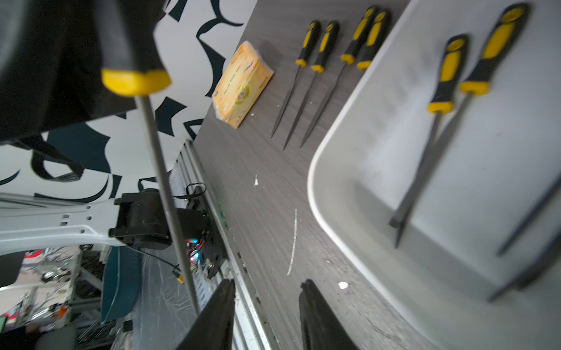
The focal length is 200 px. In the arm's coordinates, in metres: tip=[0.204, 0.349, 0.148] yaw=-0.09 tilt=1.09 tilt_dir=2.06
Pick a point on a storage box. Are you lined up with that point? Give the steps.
Storage box: pixel (343, 124)
Spot straight below the gripper: (374, 274)
Offset right in the image ~ 0.018 m (measured in the arm's xy plane; from this camera angle, the point appears left of the landing spot)
Offset up in the image ~ 0.112 m
Image right, in the arm's axes = (cos(yaw), sin(yaw)) = (cos(-0.09), sin(-0.09)) = (0.996, -0.090)
Image up, in the arm's axes = (-sin(yaw), cos(yaw)) = (0.090, 0.996)
Move = offset right * image right + offset up * image up = 0.018 * (0.996, -0.090) + 0.112 * (0.090, 0.996) = (0.028, 0.110) m
Target = tip + move = (0.204, 0.349) + (0.028, 0.110) = (0.232, 0.459) m
Length of the move = sqrt(0.028**2 + 0.110**2) = 0.114 m
Lined up (within 0.02 m)? 0.114 >= 0.02, so no
